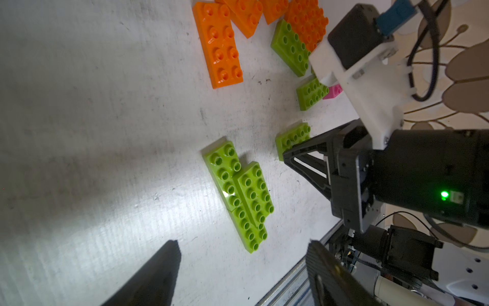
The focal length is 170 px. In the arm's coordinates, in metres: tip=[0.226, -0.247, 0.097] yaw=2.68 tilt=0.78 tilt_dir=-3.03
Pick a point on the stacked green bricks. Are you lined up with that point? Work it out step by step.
Stacked green bricks: pixel (238, 190)
Going straight down, the gripper lands at: (186, 205)
Gap right in the image ~ 0.050 m
Gap up in the image ~ 0.006 m
Image right, in the arm's axes = (cos(yaw), sin(yaw)) = (cos(2.68), sin(2.68)) = (-0.895, 0.445)
Image up, in the arm's axes = (-sin(yaw), cos(yaw)) = (-0.445, -0.895)
Move = gap right * image right + gap up * image up = 0.050 * (-0.895, 0.445) + 0.006 * (-0.445, -0.895) = (-0.047, 0.017) m
New position = tip + move = (0.226, -0.247) + (-0.047, 0.017) = (0.179, -0.230) m
Length of the move = sqrt((-0.047)**2 + 0.017**2) = 0.050 m
Lined up (within 0.02 m)? 0.050 >= 0.02, so no
